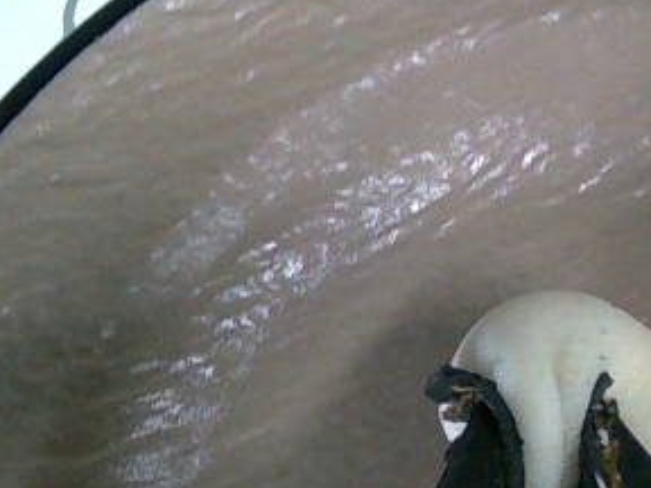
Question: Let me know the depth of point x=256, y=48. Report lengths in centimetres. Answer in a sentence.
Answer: Point x=256, y=48 sits 13.7 centimetres from the camera.

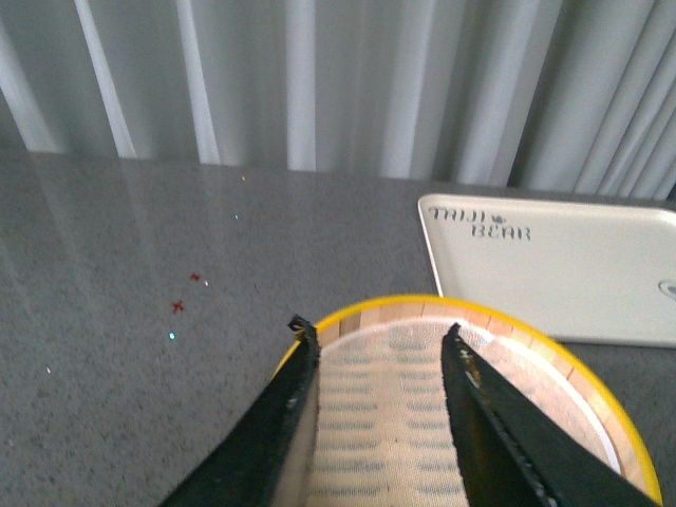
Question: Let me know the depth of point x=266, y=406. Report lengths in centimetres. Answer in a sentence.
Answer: Point x=266, y=406 sits 7.3 centimetres from the camera.

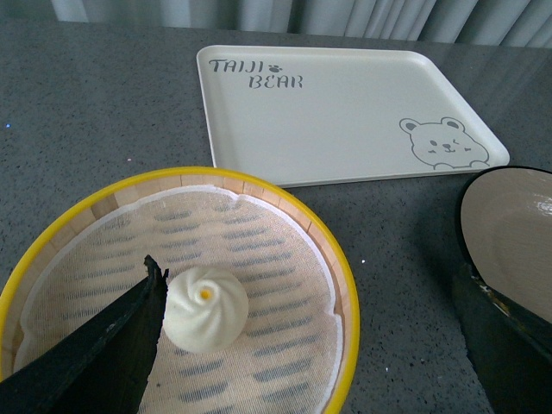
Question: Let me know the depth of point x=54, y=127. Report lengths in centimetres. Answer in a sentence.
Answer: Point x=54, y=127 sits 37.1 centimetres from the camera.

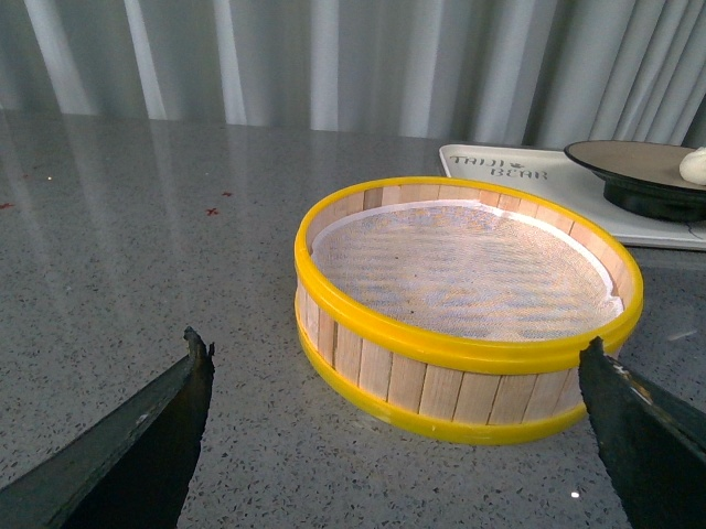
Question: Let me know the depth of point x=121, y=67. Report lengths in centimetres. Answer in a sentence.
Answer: Point x=121, y=67 sits 73.2 centimetres from the camera.

